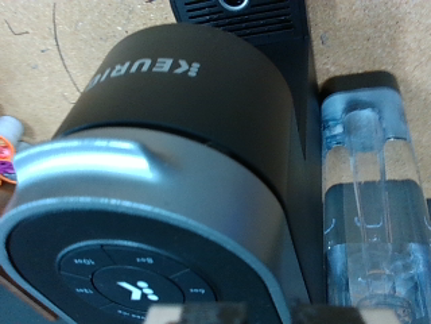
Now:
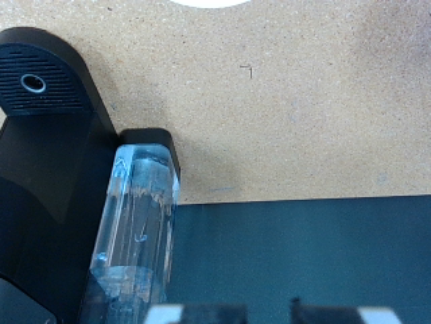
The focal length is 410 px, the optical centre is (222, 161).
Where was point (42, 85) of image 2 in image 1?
[243, 0]
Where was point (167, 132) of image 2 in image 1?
[393, 77]
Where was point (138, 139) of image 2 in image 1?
[353, 86]
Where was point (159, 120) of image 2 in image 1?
[385, 58]
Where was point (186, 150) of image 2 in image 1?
[413, 108]
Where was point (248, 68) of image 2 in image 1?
out of view
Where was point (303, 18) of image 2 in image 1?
out of view
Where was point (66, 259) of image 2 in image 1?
[310, 221]
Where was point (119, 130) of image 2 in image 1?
[322, 79]
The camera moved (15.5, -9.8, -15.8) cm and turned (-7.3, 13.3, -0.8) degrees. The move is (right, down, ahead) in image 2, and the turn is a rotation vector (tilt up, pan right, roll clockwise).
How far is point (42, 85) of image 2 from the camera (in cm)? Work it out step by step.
Match in image 1: (243, 0)
Lens distortion: small
With the camera's turn undone = (243, 0) rotated by (7.3, -13.3, 0.8) degrees = (148, -67)
Parallax in y = -67 − 85 = -152 px
Pixels from centre = -67 − 161 = -228 px
Depth = (focal length × move down − pixels from centre × move ahead) ÷ parallax = (410 × (-9.8) − (-228) × (-15.8)) ÷ (-152) = (-4018 − 3602.4) ÷ (-152) = -7620.4 ÷ (-152) = 50.1 cm
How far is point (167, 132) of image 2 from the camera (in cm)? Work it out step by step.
Match in image 1: (393, 77)
Lens distortion: small
With the camera's turn undone = (393, 77) rotated by (7.3, -13.3, 0.8) degrees = (295, 30)
Parallax in x = 295 − 167 = 128 px
Pixels from centre = 295 − 222 = 73 px
Depth = (focal length × move right − pixels from centre × move ahead) ÷ parallax = (410 × 15.5 − 73 × (-15.8)) ÷ 128 = (6355 − (-1153.4)) ÷ 128 = 7508.4 ÷ 128 = 58.7 cm
